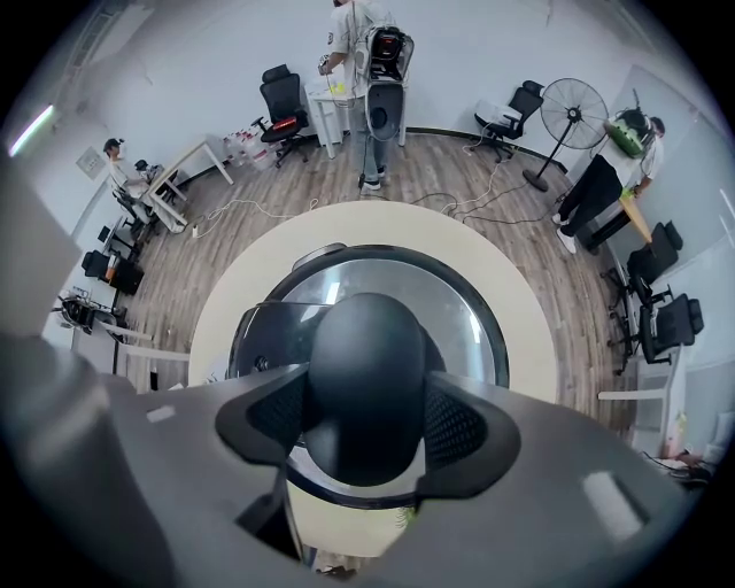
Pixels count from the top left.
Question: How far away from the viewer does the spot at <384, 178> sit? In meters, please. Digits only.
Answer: 1.597

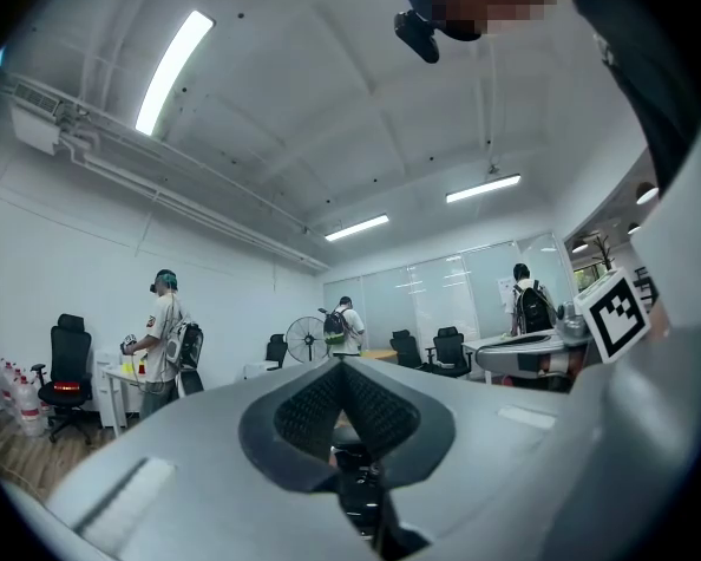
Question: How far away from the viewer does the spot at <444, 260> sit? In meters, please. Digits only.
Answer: 3.474

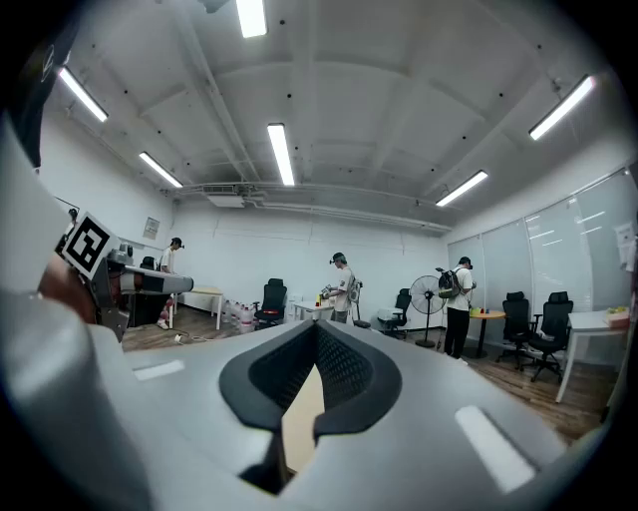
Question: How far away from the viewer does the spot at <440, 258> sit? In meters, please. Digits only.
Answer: 3.678

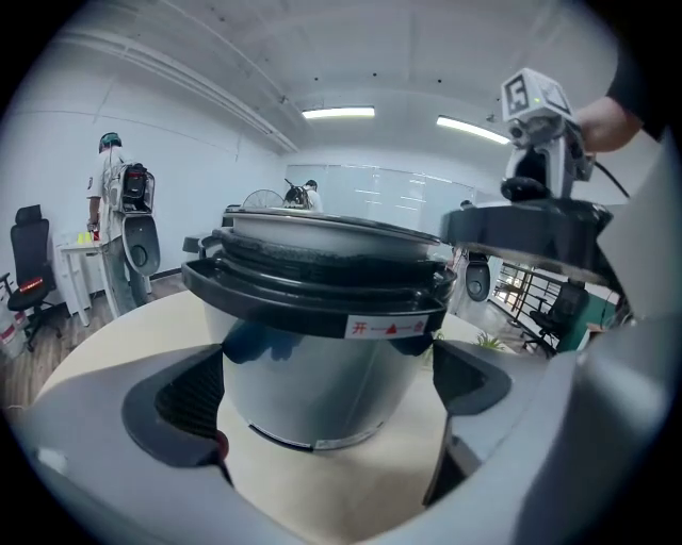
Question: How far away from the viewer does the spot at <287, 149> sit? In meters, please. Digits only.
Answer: 3.373

